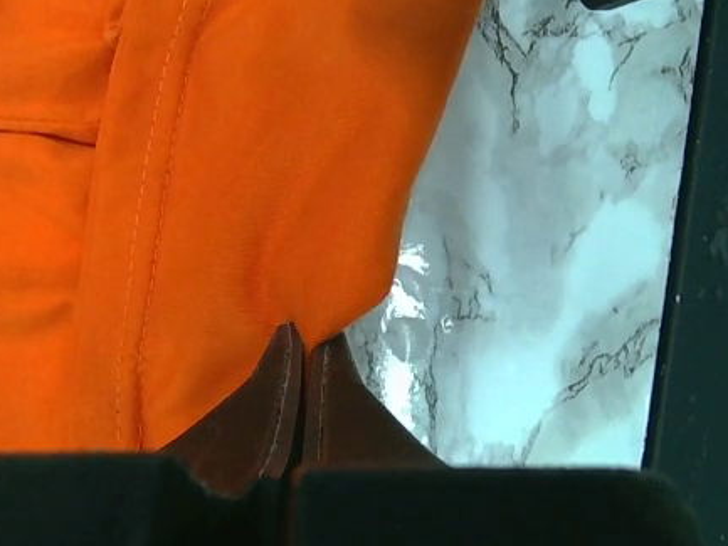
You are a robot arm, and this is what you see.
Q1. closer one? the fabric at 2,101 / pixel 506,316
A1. The fabric at 2,101

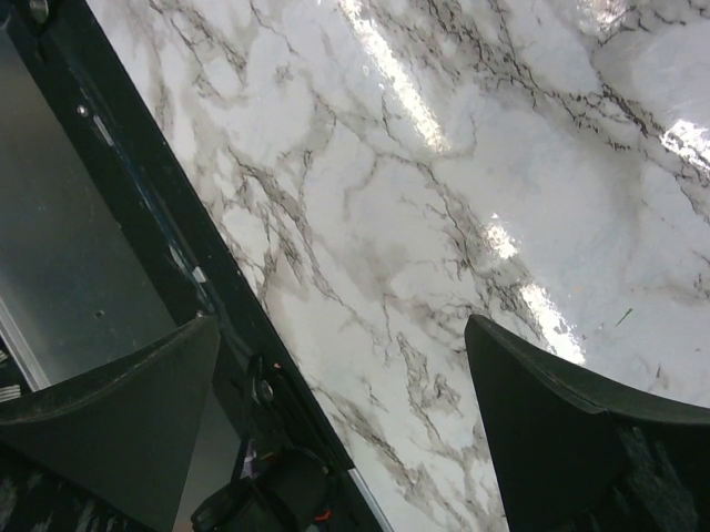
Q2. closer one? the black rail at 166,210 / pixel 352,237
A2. Pixel 352,237

